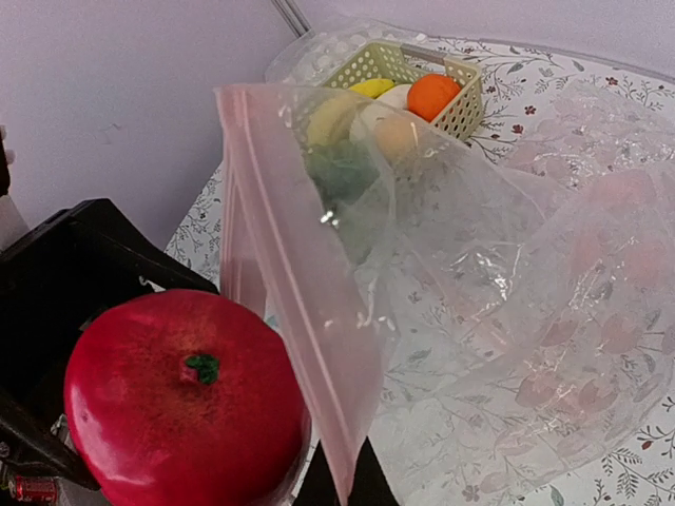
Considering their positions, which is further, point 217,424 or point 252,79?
point 252,79

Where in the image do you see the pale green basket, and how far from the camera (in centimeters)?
[462,105], 38.3 centimeters

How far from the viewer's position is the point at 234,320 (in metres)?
0.089

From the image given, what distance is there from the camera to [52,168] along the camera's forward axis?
0.460m

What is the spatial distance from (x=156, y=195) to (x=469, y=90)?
1.892 feet

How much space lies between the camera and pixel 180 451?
6.4 cm

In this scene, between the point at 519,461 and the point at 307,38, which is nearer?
the point at 519,461

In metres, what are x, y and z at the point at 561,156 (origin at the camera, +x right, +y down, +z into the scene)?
(0.268, -0.114, 0.366)

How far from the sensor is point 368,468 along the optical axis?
0.068 m

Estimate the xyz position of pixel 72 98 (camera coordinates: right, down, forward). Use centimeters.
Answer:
(-44.2, -25.2, 44.5)

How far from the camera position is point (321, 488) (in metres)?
0.061

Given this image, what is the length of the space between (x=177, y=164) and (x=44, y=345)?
60.5 centimetres

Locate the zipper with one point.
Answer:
[285,274]

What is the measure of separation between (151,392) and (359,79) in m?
0.540

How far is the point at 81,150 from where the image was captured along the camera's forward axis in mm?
493

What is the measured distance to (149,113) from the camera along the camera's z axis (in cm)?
56.5

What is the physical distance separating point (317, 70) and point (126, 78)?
0.351 meters

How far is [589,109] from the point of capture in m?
0.370
